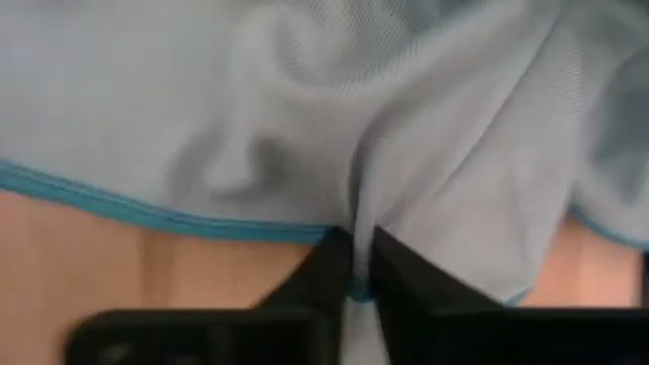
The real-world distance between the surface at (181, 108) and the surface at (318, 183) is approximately 4.4cm.
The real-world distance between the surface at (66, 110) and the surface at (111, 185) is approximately 2.1cm.
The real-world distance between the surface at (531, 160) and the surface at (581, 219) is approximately 4.8cm.
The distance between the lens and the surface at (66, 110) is 8.2cm.
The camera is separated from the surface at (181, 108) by 8.9cm.
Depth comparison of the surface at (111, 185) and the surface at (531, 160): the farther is the surface at (531, 160).
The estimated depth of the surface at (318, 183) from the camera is 10.1cm.
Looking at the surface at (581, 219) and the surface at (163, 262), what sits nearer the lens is the surface at (163, 262).
